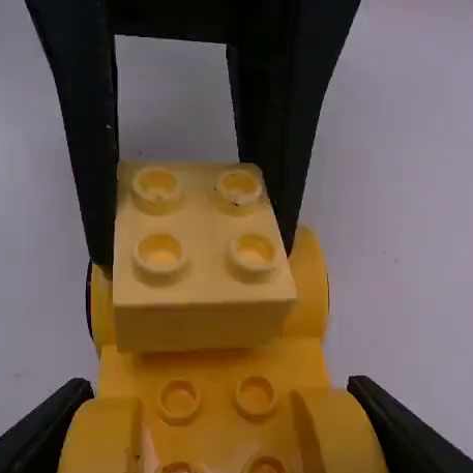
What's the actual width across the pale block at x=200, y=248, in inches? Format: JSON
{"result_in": 1.3}
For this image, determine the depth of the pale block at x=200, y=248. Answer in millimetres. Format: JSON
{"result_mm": 78}
